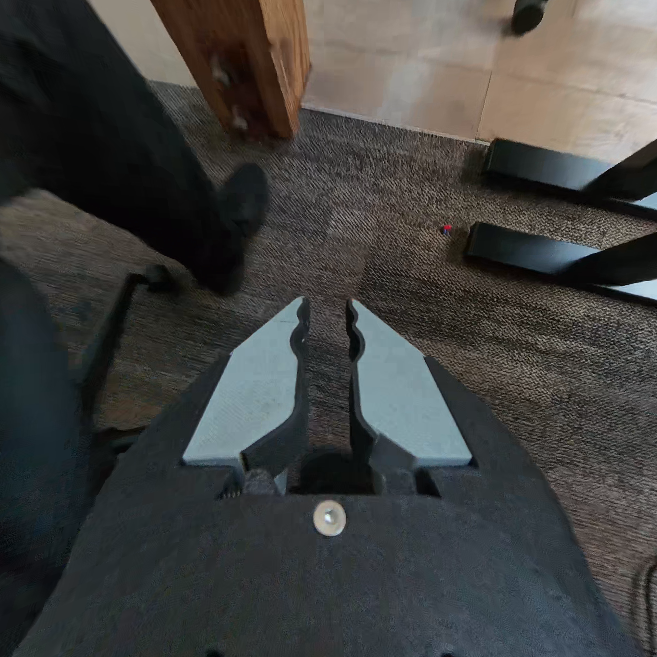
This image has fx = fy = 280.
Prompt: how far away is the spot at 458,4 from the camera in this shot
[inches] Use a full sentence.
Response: The picture puts the spot at 458,4 at a depth of 25.6 inches.

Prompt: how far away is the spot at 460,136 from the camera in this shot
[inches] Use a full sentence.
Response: The picture puts the spot at 460,136 at a depth of 24.9 inches.

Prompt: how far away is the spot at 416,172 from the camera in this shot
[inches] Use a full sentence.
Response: The picture puts the spot at 416,172 at a depth of 25.1 inches.

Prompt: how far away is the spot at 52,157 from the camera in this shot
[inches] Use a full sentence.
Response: The picture puts the spot at 52,157 at a depth of 9.1 inches.

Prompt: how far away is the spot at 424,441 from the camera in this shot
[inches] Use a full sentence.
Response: The picture puts the spot at 424,441 at a depth of 2.6 inches.

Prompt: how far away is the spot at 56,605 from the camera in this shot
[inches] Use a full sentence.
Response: The picture puts the spot at 56,605 at a depth of 1.7 inches.

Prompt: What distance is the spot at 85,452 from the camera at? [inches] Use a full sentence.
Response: The spot at 85,452 lies at roughly 9.1 inches from the camera.

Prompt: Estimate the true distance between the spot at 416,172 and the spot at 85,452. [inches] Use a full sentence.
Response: The distance from the spot at 416,172 to the spot at 85,452 is 29.1 inches.

